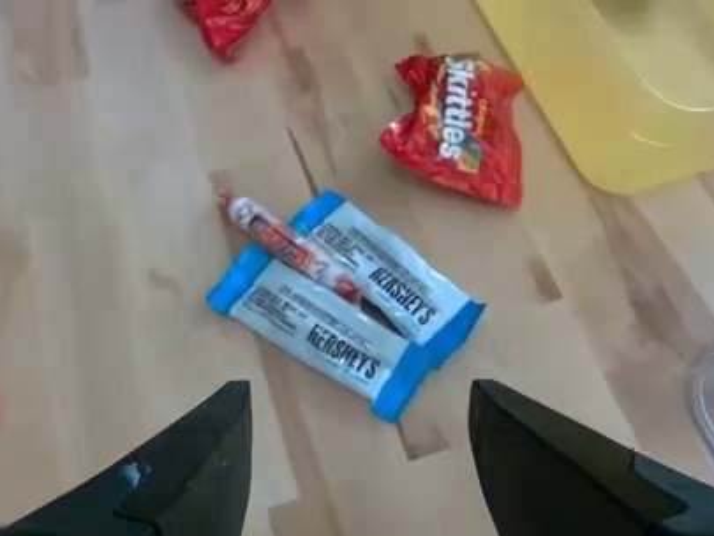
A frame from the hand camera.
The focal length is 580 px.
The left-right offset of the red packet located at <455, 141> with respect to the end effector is 50 millimeters to the right.
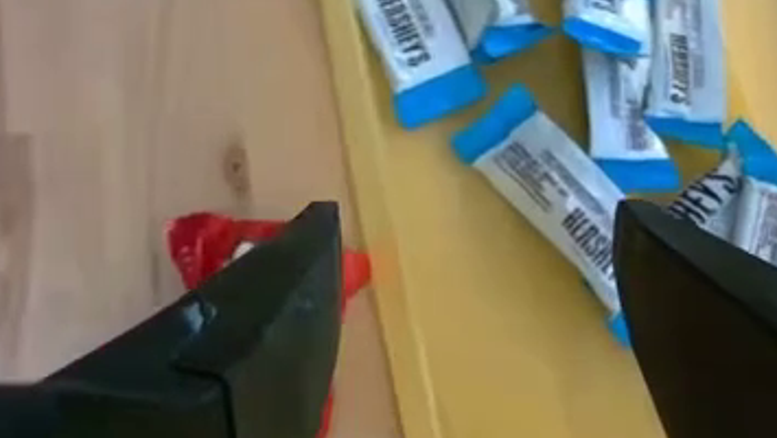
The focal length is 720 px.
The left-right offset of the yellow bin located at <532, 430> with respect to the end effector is 22 millimeters to the right.
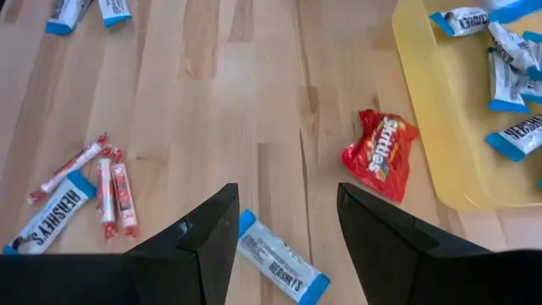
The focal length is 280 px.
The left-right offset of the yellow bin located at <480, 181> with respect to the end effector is 140 millimeters to the right.
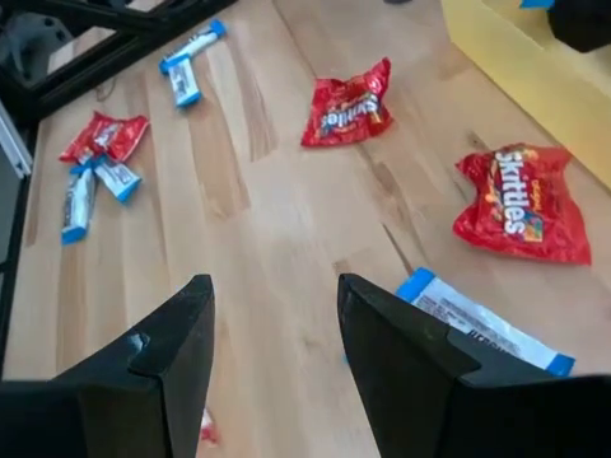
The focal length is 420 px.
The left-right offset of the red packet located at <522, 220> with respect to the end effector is 150 millimeters to the right.
